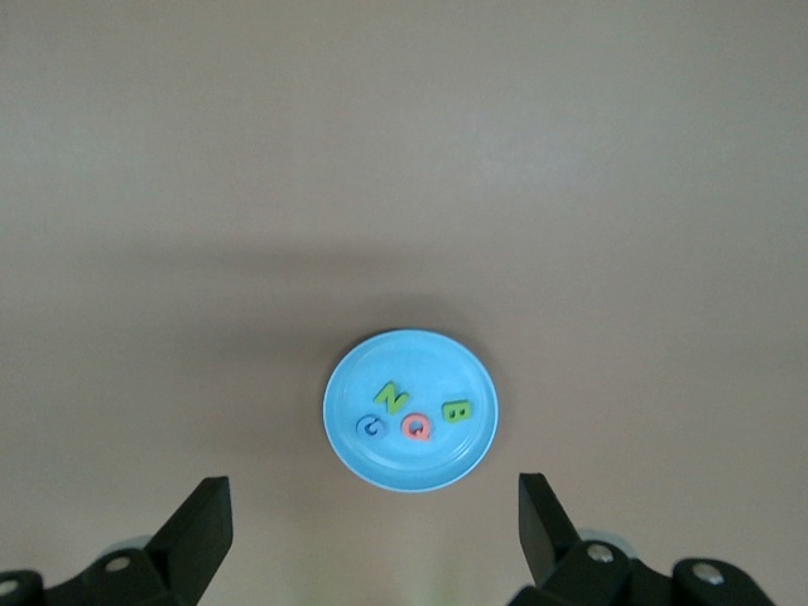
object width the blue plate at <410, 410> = 19.7 cm
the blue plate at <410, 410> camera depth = 57.1 cm
